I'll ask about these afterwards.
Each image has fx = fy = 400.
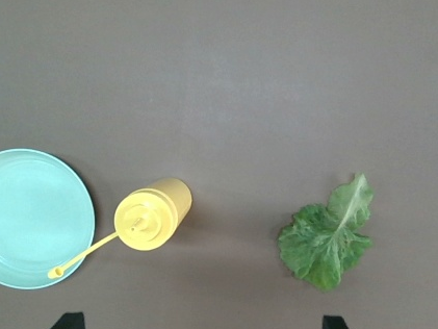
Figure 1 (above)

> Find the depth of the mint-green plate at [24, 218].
0.585 m.
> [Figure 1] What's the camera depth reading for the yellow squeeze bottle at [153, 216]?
0.407 m.
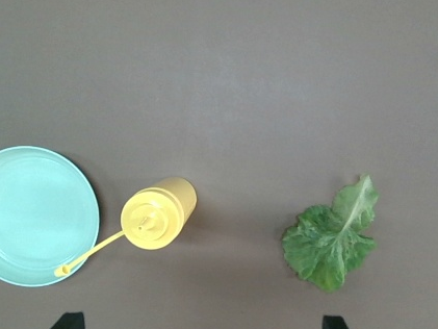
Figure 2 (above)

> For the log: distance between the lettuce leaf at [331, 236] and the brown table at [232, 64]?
0.276 m.
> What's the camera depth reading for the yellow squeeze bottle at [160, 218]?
0.405 m.
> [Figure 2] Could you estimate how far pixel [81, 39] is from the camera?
0.574 m.
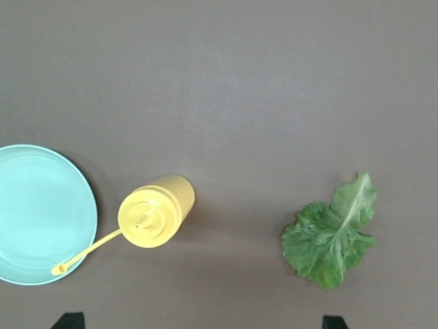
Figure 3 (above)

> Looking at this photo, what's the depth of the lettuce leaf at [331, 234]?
0.552 m.
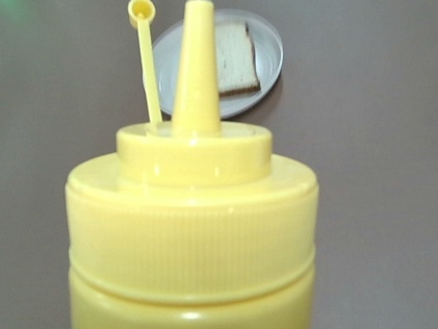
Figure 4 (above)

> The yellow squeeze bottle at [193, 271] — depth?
0.077 m.
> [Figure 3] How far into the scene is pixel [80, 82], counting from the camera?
0.575 m.
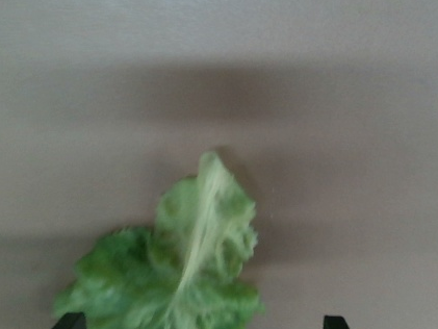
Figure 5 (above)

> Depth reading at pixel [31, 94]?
0.218 m.
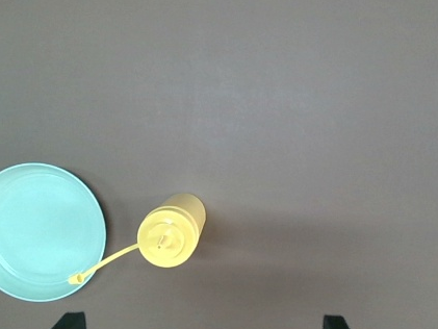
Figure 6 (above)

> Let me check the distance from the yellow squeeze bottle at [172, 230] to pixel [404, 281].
0.368 m.
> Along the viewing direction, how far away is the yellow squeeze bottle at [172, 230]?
0.413 m.
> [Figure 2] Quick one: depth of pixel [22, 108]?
0.584 m.
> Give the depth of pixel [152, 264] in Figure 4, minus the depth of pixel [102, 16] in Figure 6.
-0.505 m.
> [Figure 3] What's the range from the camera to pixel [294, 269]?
0.569 m.
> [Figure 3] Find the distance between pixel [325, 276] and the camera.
0.559 m.
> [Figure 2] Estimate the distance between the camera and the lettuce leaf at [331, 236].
0.554 m.
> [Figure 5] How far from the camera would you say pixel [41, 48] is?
0.211 m.
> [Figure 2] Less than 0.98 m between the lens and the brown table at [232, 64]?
Yes.
